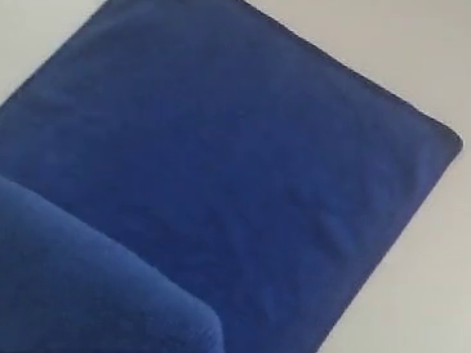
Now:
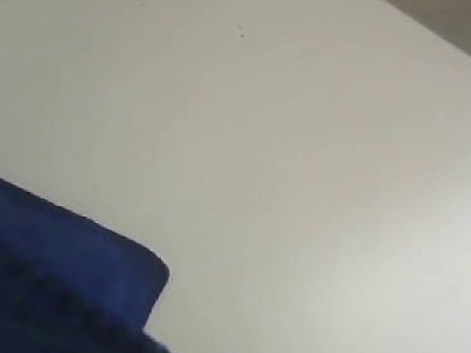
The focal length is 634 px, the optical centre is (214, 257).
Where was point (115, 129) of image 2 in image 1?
[438, 53]
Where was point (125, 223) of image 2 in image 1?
[438, 113]
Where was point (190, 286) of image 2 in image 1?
out of view
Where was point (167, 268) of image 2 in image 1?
[465, 145]
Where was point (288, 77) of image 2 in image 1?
out of view
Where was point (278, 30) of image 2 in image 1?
out of view
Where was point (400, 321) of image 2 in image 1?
out of view
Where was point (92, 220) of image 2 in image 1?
[416, 109]
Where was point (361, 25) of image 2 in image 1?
out of view
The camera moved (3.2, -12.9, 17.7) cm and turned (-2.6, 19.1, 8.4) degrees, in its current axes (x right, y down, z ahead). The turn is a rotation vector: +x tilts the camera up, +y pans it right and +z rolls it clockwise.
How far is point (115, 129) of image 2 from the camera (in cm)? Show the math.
Match in image 1: (438, 53)
Lens distortion: small
Corrected for the turn = (438, 53) rotated by (2.6, -19.1, -8.4) degrees = (188, 17)
Shift in y = 17 − 129 = -112 px
Pixels from centre = 17 − 257 = -240 px
Depth = (focal length × move down − pixels from centre × move ahead) / shift = (634 × (-12.9) − (-240) × 17.7) / (-112) = (-8178.6 − (-4248)) / (-112) = -3930.6 / (-112) = 35.1 cm
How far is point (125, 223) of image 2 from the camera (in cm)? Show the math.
Match in image 1: (438, 113)
Lens distortion: small
Corrected for the turn = (438, 113) rotated by (2.6, -19.1, -8.4) degrees = (196, 76)
Shift in y = 76 − 223 = -147 px
Pixels from centre = 76 − 257 = -181 px
Depth = (focal length × move down − pixels from centre × move ahead) / shift = (634 × (-12.9) − (-181) × 17.7) / (-147) = (-8178.6 − (-3203.7)) / (-147) = -4974.9 / (-147) = 33.8 cm
